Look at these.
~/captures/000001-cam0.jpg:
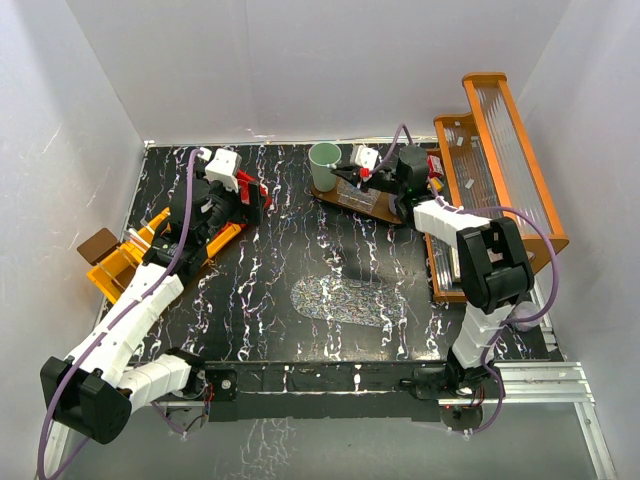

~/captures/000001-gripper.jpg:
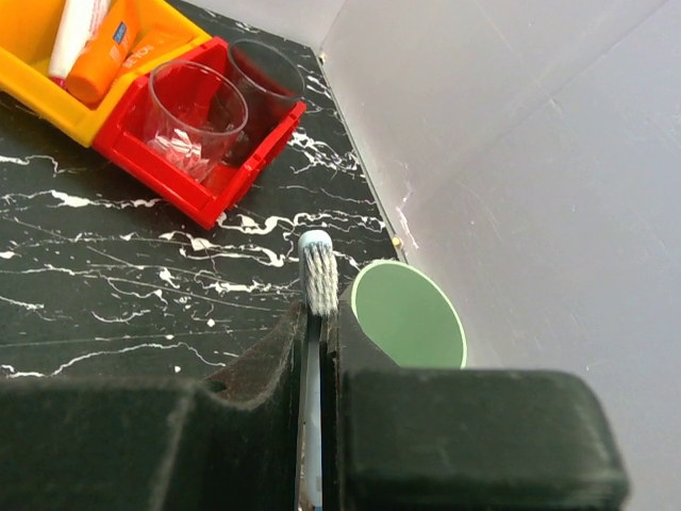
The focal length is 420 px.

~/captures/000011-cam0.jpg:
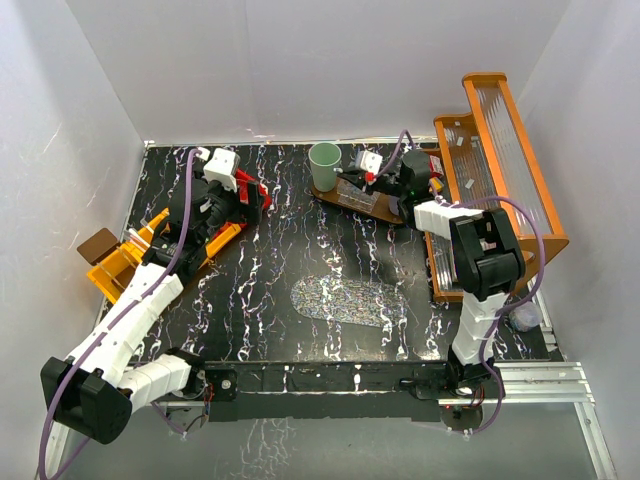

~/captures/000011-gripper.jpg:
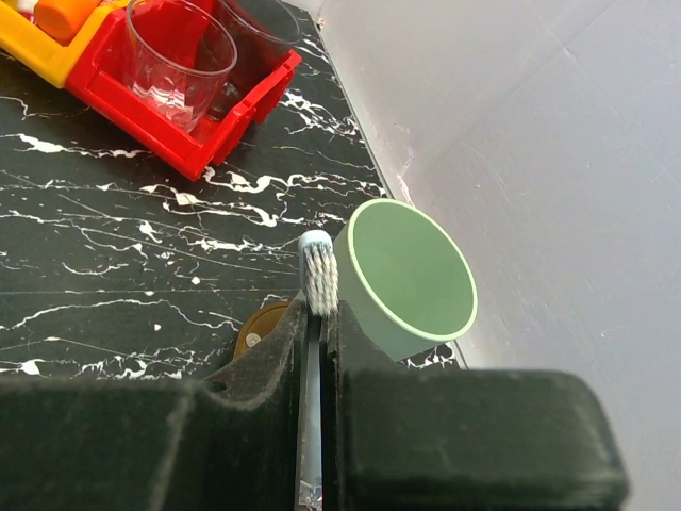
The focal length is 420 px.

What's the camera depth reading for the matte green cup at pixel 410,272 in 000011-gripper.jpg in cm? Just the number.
26.8
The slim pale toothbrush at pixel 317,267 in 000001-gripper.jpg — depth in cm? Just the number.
12.0
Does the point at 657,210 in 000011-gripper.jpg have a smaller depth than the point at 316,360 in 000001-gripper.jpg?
no
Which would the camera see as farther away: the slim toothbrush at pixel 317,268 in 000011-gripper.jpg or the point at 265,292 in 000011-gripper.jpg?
point at 265,292 in 000011-gripper.jpg
